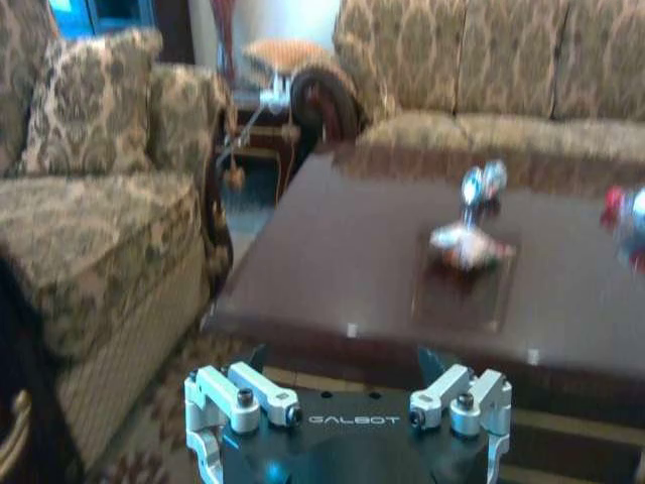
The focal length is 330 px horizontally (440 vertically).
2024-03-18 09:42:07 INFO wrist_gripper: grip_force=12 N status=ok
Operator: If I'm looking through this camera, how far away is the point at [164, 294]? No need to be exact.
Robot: 97 centimetres
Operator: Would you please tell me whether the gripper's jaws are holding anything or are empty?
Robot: The gripper's jaws are empty.
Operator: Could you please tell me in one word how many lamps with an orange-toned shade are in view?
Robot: One
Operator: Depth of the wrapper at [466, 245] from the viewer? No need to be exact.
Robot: 51 centimetres
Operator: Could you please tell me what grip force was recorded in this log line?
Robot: 12 N
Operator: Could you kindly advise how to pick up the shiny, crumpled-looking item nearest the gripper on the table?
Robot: Grip it gently and lift it straight up, so that it isn't crushed and the table isn't scratched.
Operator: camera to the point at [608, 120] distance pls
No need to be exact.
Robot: 177 centimetres
